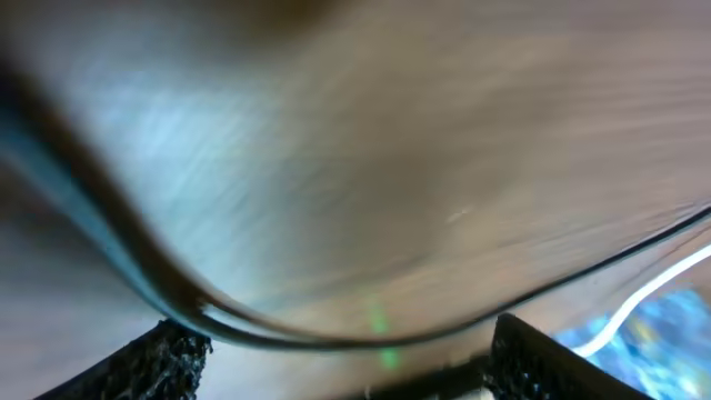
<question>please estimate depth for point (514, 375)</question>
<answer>8.2 cm.</answer>
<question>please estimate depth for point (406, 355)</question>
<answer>21.7 cm.</answer>
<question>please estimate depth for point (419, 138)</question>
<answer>7.9 cm.</answer>
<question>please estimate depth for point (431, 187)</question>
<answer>9.5 cm.</answer>
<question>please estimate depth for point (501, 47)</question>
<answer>6.8 cm.</answer>
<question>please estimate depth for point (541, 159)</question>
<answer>10.6 cm.</answer>
